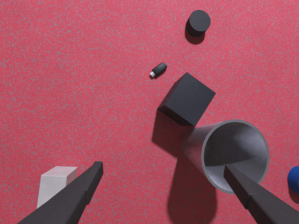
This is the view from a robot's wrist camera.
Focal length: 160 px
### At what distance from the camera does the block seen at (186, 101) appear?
about 21.0 cm

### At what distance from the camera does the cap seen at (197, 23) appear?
about 26.5 cm

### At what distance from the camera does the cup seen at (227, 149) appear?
about 23.4 cm

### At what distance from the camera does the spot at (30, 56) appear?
about 24.5 cm

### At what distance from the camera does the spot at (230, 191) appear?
about 16.7 cm

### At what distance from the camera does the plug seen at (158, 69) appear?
about 26.2 cm

